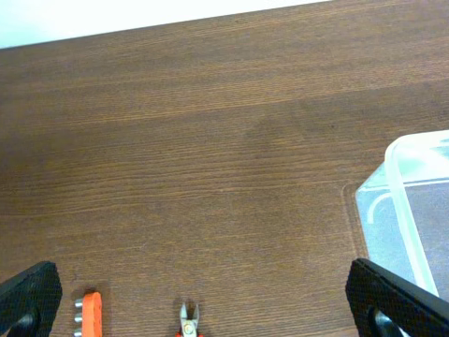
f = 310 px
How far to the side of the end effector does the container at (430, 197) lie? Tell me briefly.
It's 222 mm right.
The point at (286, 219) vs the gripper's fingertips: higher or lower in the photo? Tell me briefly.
The point at (286, 219) is higher in the photo.
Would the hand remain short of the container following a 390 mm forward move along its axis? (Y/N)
N
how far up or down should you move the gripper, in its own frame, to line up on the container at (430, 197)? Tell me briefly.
Move the gripper 84 mm down.
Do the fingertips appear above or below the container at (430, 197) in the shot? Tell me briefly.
In the shot, the fingertips are below the container at (430, 197).
